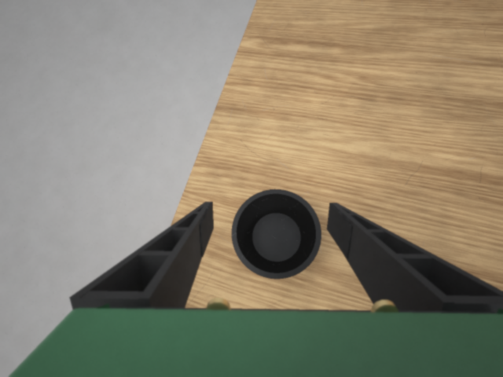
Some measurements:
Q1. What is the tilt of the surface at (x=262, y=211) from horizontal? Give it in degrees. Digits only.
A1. 69

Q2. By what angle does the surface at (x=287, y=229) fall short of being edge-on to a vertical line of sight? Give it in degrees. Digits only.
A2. 90

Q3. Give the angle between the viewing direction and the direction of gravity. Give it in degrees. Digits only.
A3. 22

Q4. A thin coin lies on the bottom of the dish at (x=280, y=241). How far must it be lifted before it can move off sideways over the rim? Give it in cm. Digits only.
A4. 2.9

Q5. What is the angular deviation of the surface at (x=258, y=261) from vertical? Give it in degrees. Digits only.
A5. 20

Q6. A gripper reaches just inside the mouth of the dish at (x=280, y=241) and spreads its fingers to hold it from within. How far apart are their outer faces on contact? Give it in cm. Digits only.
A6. 6.6

